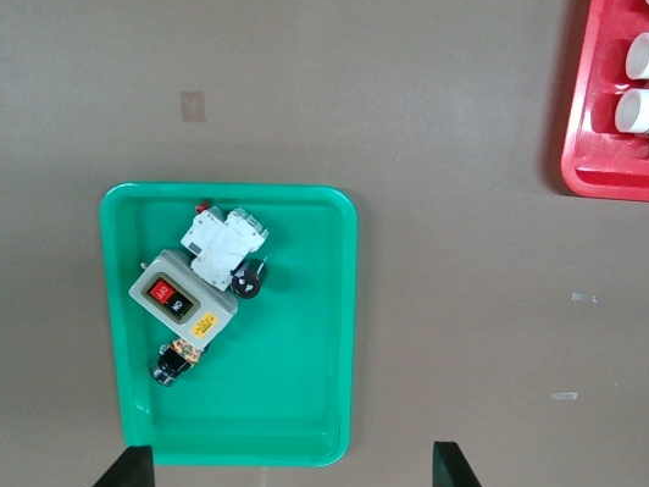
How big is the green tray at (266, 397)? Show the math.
Actual span ≈ 26.1 cm
Edge pixels: (111, 323), (352, 326)
Apparent span = √((352 − 111)² + (326 − 323)²) = 241 px
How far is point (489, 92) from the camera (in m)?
0.47
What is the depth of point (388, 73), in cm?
46.9
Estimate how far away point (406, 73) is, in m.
0.47
